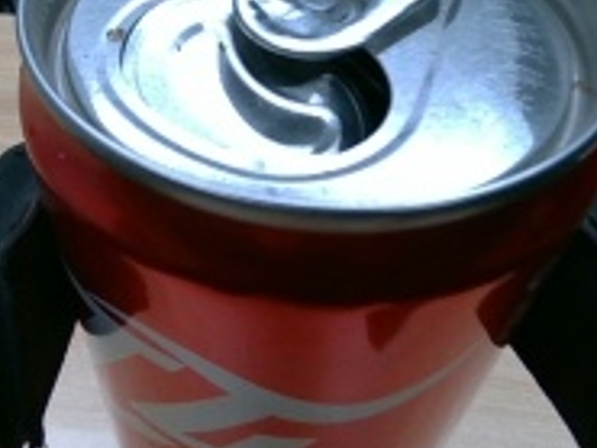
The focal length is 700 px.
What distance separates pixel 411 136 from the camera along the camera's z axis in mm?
71

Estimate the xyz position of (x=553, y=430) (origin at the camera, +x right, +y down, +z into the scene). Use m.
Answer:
(0.078, 0.063, 0.231)

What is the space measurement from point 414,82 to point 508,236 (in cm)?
2.0

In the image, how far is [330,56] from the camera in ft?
0.24

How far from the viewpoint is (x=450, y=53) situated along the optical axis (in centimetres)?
7.9

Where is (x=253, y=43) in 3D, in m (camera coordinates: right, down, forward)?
(-0.005, -0.021, 0.078)

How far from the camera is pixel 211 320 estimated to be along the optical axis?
6.8cm

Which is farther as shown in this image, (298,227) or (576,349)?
(576,349)

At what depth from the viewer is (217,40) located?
78 mm

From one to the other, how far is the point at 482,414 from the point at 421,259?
0.18 metres

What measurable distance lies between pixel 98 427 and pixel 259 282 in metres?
0.17

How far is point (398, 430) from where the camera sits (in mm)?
86

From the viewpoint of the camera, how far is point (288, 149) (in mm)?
70

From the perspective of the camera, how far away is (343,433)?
82mm

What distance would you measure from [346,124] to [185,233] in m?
0.02

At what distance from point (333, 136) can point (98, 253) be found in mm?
27

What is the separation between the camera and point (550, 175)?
0.220 ft

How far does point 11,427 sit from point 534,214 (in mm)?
60

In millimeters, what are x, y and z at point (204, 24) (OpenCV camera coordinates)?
(-11, -24, 80)
